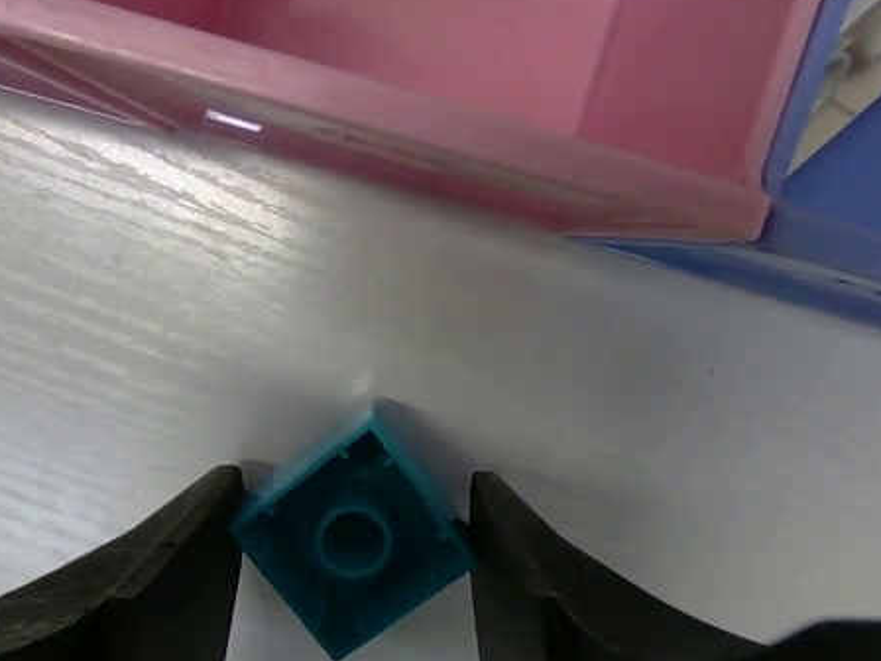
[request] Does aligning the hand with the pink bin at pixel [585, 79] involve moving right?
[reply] Yes
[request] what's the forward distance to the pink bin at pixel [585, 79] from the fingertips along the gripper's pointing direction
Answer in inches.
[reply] 1.9 in
